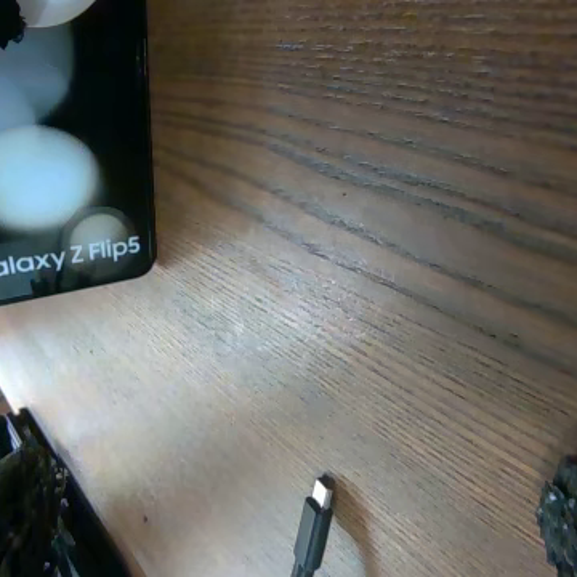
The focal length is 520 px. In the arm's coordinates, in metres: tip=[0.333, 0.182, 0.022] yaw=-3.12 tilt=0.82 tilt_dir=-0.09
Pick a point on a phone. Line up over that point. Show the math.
Phone: pixel (28, 125)
Going straight down, the gripper lands at: (433, 399)
Gap right in the picture ≈ -0.136 m
Gap up in the picture ≈ 0.057 m
Picture right, in the arm's axes = (cos(yaw), sin(yaw)) = (cos(-3.12), sin(-3.12)) = (-1.000, -0.022)
Picture up, in the arm's axes = (-sin(yaw), cos(yaw)) = (0.022, -1.000)
Move = gap right * picture right + gap up * picture up = -0.136 * (-1.000, -0.022) + 0.057 * (0.022, -1.000) = (0.137, -0.054) m
Target = tip + move = (0.333, 0.182) + (0.137, -0.054) = (0.470, 0.128) m
Distance to move = sqrt(0.137^2 + (-0.054)^2) = 0.147 m
Lined up to begin with (within 0.02 m)? 0.147 >= 0.02, so no
